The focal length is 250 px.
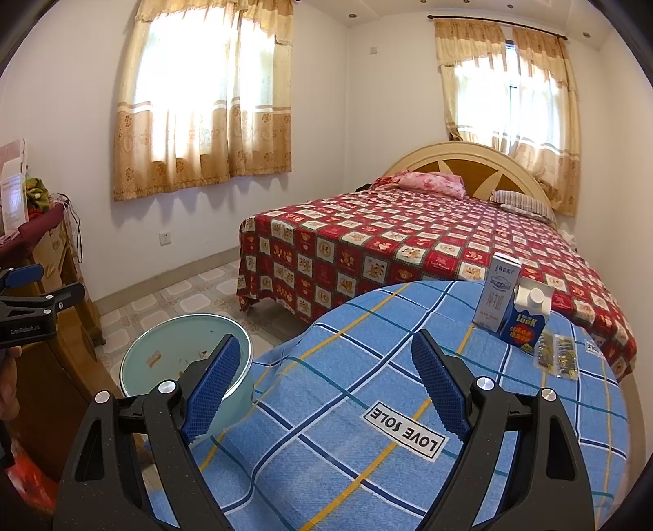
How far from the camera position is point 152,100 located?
103.9 cm

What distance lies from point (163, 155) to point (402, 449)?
1.780m

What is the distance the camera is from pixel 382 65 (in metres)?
2.157

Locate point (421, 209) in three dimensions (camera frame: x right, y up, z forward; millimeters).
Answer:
(565, 333, 1346)

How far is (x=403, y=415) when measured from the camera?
0.235m

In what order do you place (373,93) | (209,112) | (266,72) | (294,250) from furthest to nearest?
(373,93) → (266,72) → (209,112) → (294,250)

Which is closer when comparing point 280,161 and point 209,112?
point 209,112

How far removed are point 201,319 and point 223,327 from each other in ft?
0.144

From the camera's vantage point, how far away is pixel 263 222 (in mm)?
1060

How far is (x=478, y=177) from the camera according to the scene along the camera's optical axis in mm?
2001

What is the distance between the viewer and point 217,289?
5.319 ft

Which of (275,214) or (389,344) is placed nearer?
(389,344)

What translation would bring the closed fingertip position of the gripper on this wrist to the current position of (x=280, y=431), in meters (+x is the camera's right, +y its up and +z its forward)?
(-0.043, -0.126, 0.082)

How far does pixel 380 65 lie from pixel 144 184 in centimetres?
271.9

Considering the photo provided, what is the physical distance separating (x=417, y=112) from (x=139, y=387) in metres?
2.932

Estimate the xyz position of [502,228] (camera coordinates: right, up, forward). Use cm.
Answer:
(96.3, 21.3, 109.3)

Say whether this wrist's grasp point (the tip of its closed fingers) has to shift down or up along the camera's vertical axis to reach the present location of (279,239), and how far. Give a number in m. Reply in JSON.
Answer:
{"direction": "up", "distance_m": 0.152}

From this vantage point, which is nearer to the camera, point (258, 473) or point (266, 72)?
point (258, 473)

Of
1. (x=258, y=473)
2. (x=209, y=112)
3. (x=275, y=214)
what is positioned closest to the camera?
(x=258, y=473)

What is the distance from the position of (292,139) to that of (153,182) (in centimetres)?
137.2

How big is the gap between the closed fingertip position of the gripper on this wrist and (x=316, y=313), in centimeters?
90.5

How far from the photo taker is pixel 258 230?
43.17 inches

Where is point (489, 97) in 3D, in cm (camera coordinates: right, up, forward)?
(164.9, 168.1, 164.0)

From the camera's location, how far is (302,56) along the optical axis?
186.3 cm

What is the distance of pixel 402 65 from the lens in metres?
2.029

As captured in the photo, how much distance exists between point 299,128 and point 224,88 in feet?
3.098

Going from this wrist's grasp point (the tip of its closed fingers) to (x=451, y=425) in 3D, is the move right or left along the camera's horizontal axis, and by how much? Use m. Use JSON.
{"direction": "right", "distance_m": 0.042}
